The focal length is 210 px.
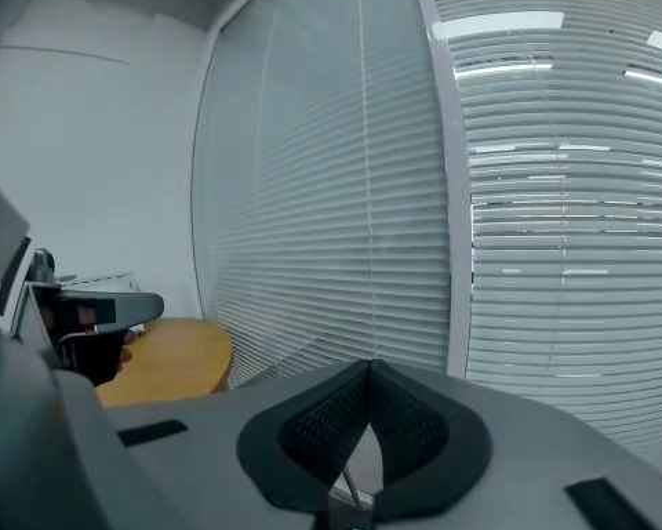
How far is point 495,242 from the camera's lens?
214mm

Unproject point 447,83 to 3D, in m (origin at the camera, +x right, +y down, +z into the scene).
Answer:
(0.154, -0.265, 0.211)

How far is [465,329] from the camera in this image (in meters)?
0.252

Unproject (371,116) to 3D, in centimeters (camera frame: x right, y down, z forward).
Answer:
(5.7, -24.2, 29.2)

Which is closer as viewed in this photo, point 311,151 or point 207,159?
point 311,151

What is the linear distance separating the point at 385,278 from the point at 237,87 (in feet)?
2.347

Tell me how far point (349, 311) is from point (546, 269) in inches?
12.45

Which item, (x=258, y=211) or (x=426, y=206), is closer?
(x=426, y=206)

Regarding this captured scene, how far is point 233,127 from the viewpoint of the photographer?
1.766 feet

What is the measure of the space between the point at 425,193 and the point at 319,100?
0.287 m

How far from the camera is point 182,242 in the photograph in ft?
2.745

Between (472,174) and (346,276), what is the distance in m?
0.254

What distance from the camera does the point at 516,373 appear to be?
0.209 meters

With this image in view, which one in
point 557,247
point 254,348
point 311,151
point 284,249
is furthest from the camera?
point 254,348

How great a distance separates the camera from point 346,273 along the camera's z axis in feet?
1.192

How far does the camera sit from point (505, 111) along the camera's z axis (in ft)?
0.570

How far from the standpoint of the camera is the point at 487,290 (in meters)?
0.228

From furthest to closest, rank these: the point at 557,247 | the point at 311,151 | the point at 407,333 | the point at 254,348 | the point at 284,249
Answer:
the point at 254,348 → the point at 284,249 → the point at 311,151 → the point at 407,333 → the point at 557,247

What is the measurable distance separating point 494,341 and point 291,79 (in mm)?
643

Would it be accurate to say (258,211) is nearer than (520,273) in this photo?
No

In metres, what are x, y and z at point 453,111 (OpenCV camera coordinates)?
(0.159, -0.217, 0.216)

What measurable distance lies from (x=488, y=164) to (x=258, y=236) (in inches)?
19.10

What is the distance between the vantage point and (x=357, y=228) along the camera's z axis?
0.337m
